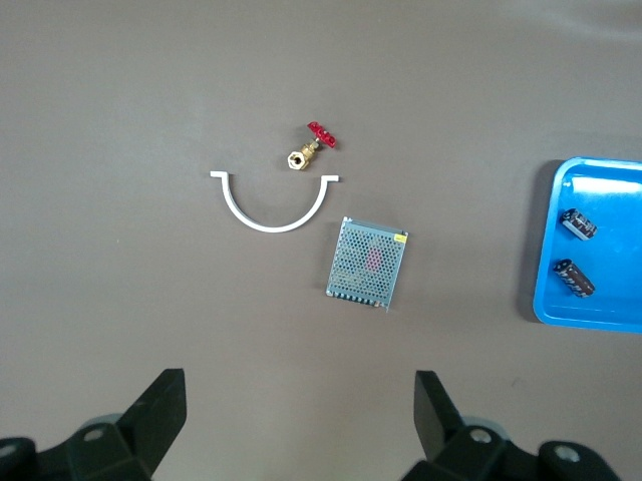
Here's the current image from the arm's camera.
what is distance between the tray located at (547, 301) and the surface at (519, 215)
(Unit: cm) Answer in JSON.
=> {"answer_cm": 15.1}
Depth to the capacitors located at (575, 278), please. (Unit: cm) Answer in JSON.
=> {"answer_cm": 60.9}
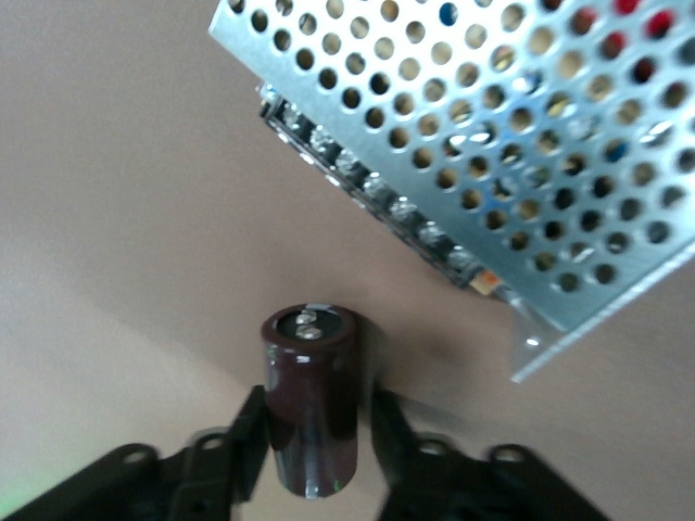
what is distance between the dark brown capacitor located at (311, 401) and the surface at (314, 388)
(Unit: cm) Answer in JSON.
=> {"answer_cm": 0.5}
Depth to the dark brown capacitor located at (311, 401), please. (Unit: cm) Answer in JSON.
=> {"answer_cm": 12.8}
